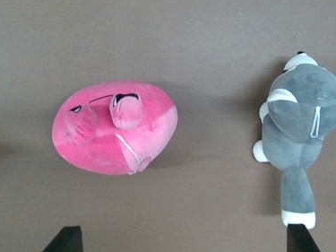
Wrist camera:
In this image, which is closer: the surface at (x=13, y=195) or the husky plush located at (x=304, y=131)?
The husky plush located at (x=304, y=131).
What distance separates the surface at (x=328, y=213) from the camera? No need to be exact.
About 64cm.
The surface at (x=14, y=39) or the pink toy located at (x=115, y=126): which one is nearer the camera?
The pink toy located at (x=115, y=126).
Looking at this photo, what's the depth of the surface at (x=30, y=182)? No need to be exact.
About 66cm.
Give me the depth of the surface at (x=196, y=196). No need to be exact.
About 65cm.
